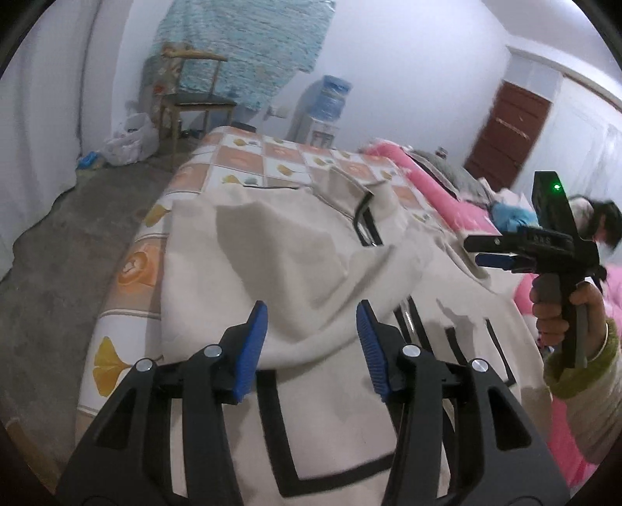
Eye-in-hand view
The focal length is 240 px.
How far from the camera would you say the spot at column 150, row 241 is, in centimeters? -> 23.3 centimeters
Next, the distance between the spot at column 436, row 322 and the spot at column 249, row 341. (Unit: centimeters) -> 28.5 centimeters
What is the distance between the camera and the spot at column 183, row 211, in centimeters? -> 25.8 centimeters
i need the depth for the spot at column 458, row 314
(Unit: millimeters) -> 312 millimeters
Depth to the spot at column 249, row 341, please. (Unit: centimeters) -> 8.9 centimeters
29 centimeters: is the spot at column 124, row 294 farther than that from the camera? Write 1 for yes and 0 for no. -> 0
